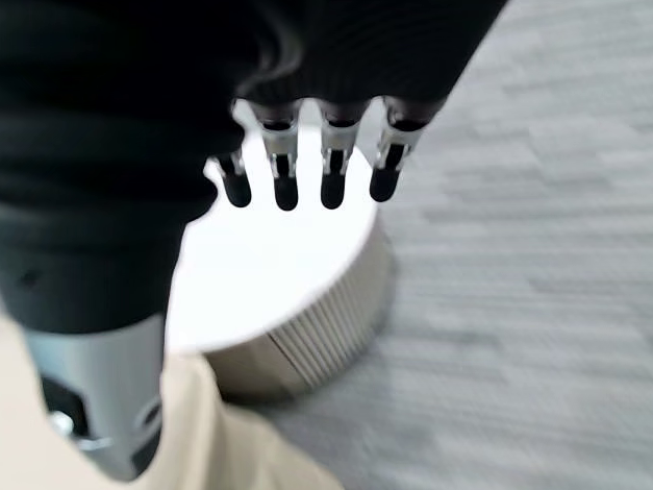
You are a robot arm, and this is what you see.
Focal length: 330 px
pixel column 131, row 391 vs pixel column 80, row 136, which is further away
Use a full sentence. Comparing how far pixel column 131, row 391 and pixel column 80, row 136 are from the camera, the farther is pixel column 131, row 391.
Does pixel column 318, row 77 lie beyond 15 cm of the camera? No
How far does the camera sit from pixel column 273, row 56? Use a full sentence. Pixel column 273, row 56 lies at roughly 5.9 cm from the camera.
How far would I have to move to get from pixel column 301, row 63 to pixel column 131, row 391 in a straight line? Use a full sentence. The distance of pixel column 301, row 63 from pixel column 131, row 391 is about 7.6 cm.
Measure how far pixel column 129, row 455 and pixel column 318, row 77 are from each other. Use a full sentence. The distance of pixel column 129, row 455 from pixel column 318, row 77 is about 9.6 cm.
